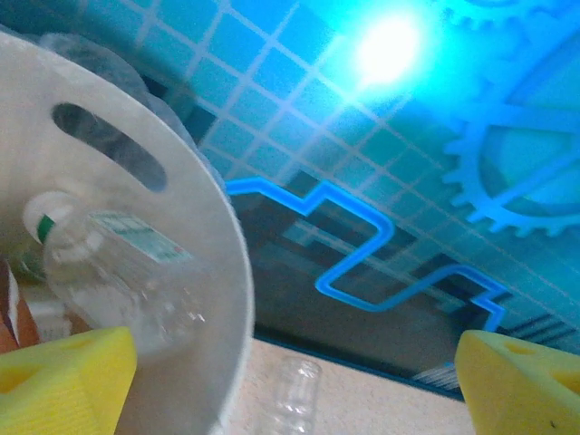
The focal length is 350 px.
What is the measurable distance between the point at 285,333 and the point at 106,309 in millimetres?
399

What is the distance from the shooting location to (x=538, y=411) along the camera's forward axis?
6.2cm

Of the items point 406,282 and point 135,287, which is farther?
point 406,282

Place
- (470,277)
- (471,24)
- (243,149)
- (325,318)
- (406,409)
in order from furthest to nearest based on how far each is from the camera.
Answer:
(406,409) > (325,318) > (470,277) > (243,149) > (471,24)

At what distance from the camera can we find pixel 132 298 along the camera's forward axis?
0.663ft

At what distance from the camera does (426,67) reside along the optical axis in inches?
10.37

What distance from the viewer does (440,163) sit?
0.33m

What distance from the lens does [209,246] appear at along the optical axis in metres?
0.23

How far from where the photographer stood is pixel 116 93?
0.23m

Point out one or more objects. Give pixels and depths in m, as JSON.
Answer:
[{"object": "green cap", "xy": [45, 227], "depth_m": 0.241}, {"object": "bin", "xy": [217, 273], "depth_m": 0.214}]

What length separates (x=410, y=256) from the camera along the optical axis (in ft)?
1.40

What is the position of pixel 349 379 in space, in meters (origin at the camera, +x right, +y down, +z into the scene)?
(0.104, 0.284, 0.614)

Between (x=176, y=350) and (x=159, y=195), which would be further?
(x=159, y=195)

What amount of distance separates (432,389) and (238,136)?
70.4 cm

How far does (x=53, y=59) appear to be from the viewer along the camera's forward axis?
20.9 centimetres

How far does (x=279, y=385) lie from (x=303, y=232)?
0.750 ft

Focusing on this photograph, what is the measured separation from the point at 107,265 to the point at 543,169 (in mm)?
382

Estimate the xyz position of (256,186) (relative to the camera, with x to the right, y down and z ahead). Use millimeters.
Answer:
(-32, -30, 343)
